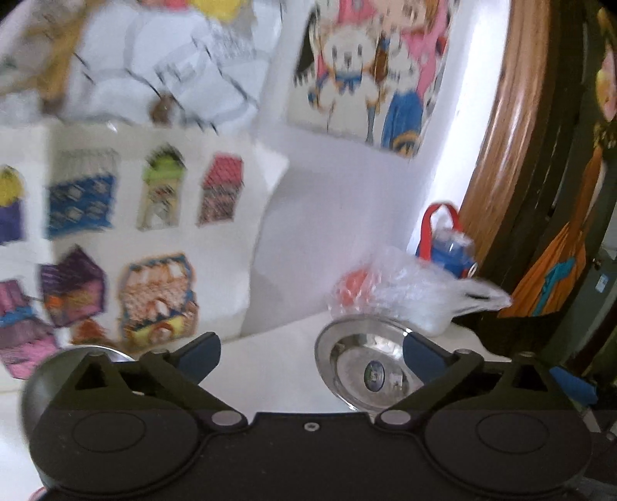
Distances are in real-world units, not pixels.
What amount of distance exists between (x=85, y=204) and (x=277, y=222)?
0.184 m

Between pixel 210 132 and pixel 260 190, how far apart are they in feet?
0.240

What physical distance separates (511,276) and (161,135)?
77.3 cm

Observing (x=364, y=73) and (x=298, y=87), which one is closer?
(x=298, y=87)

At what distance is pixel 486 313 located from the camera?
0.658m

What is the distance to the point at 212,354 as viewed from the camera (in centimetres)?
12.9

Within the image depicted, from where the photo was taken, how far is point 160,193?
0.629 ft

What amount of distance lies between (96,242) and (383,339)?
0.333m

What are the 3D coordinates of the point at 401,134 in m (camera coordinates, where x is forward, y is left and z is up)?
(0.345, -0.120, 0.176)

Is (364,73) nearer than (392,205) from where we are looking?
Yes

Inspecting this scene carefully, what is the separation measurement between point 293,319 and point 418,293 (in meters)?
0.165

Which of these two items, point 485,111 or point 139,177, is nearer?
point 139,177

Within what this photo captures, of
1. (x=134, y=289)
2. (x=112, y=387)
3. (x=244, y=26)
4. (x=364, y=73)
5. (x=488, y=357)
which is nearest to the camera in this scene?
(x=112, y=387)

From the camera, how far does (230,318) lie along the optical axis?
0.985 feet

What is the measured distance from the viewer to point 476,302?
30.3 centimetres

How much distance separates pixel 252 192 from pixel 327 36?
167mm

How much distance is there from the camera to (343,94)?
0.252 m

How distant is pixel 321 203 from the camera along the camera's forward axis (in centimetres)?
31.6

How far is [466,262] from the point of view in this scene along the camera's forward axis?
0.360 metres

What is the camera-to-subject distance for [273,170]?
0.772 ft

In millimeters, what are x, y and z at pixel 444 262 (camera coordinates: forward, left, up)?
(362, -179, 5)

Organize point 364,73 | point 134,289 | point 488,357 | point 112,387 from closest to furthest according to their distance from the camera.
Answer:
point 112,387, point 134,289, point 364,73, point 488,357

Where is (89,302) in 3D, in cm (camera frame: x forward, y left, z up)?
(18.4, 18.3, -3.0)
